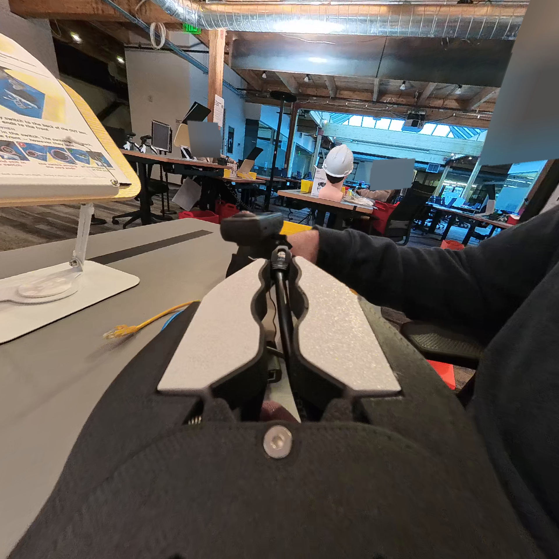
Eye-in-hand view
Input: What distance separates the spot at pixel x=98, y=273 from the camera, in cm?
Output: ~45.3cm.
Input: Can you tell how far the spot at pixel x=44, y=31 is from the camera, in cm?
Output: ~487.1cm.
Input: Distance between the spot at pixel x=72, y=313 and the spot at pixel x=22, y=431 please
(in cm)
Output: ~18.1cm.
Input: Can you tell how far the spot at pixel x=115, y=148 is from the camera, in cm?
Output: ~43.6cm.
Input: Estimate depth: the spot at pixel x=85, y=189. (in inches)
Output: ~13.5in.
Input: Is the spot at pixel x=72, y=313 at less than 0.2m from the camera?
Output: No.
